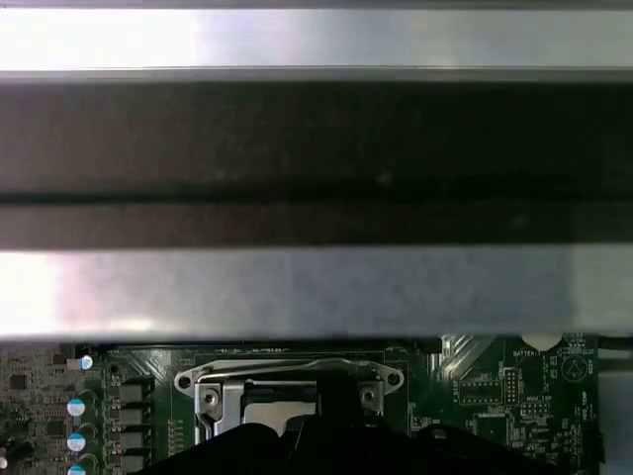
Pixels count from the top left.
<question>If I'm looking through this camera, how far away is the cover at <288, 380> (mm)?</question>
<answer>~173 mm</answer>
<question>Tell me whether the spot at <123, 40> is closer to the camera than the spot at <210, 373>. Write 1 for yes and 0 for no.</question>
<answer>0</answer>
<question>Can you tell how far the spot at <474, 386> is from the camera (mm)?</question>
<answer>~179 mm</answer>
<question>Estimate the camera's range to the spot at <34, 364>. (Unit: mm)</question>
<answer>~174 mm</answer>
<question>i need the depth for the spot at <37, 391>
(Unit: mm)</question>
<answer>~174 mm</answer>
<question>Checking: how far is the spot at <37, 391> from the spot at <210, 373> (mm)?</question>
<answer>~79 mm</answer>
